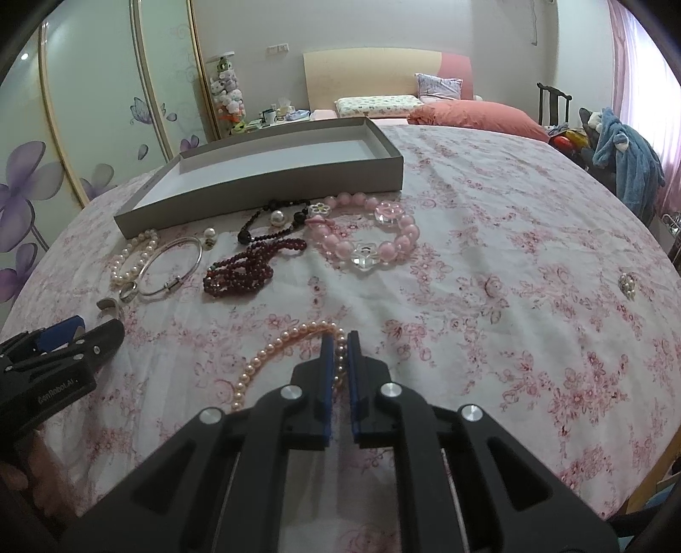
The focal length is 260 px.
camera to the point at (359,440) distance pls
6.6cm
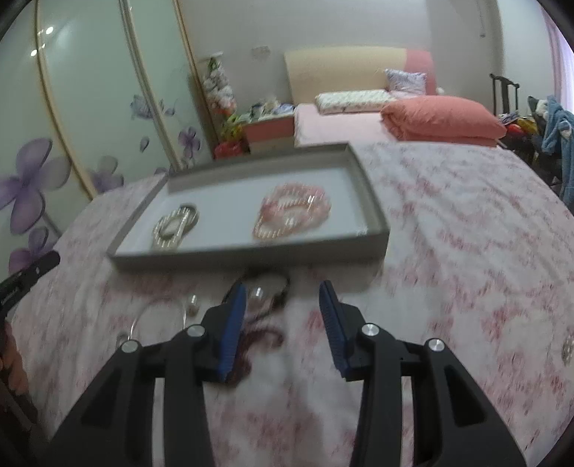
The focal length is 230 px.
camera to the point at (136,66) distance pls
97.5cm
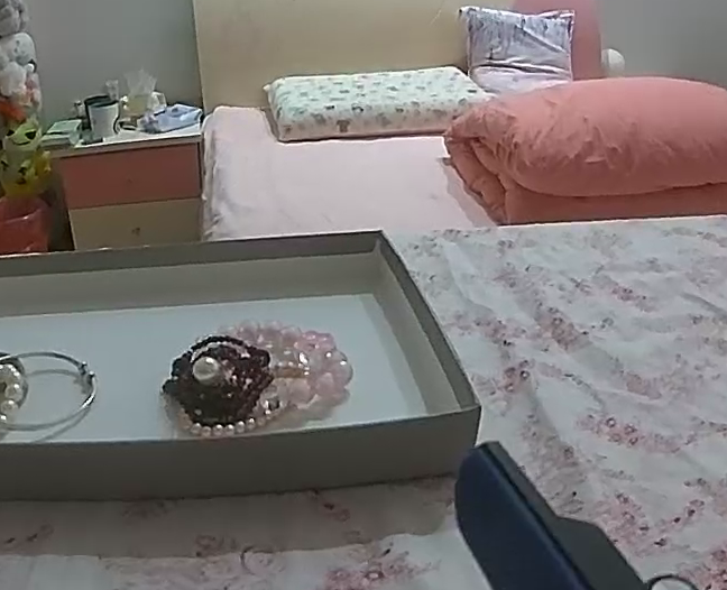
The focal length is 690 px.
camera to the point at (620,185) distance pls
128.6cm
